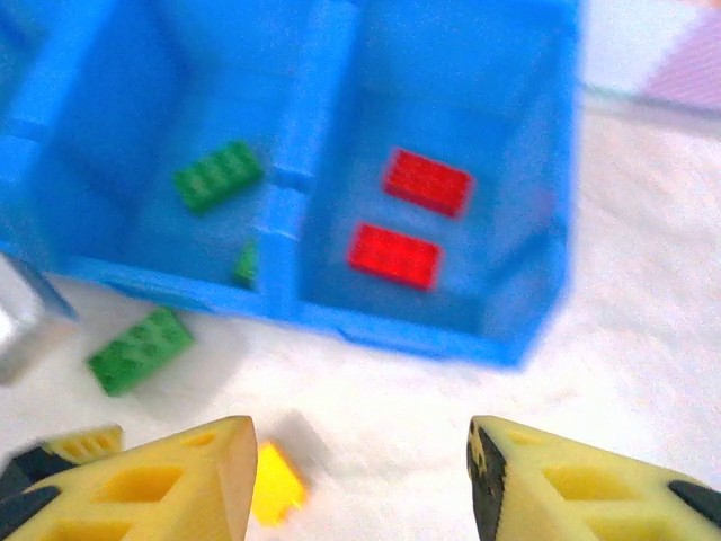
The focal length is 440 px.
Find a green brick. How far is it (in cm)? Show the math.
Location: (217, 176)
Edges: (181, 197), (255, 157)
Size in pixels = sqrt((255 - 181)**2 + (197 - 157)**2) = 84 px
Physical size ~ 6.4 cm
Distance from the camera = focal length * physical size / size in pixels = 440 * 6.4 / 84 = 33.5 cm
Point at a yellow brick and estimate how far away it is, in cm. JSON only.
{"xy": [276, 485], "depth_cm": 26.5}
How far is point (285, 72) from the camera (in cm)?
38.6
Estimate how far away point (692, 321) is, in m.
0.33
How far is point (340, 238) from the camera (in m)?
0.35
